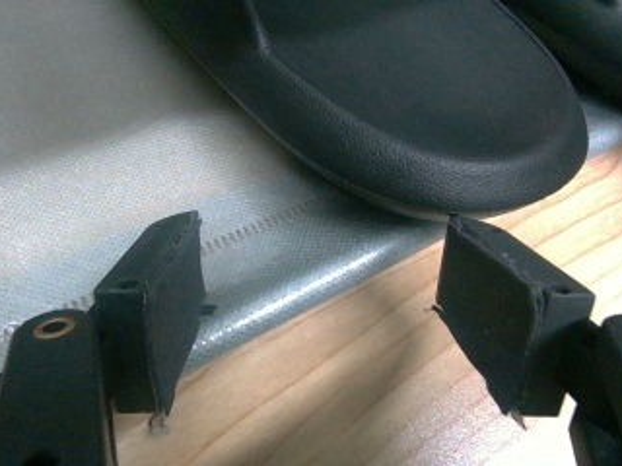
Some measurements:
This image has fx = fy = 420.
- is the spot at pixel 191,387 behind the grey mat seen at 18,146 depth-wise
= no
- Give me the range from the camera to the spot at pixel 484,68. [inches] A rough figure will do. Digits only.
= 5
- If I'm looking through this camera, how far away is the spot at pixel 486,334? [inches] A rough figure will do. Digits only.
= 3
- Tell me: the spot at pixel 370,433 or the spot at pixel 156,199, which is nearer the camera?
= spot at pixel 370,433
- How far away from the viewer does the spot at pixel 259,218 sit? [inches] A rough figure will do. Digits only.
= 5
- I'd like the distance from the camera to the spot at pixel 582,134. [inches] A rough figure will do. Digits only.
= 5
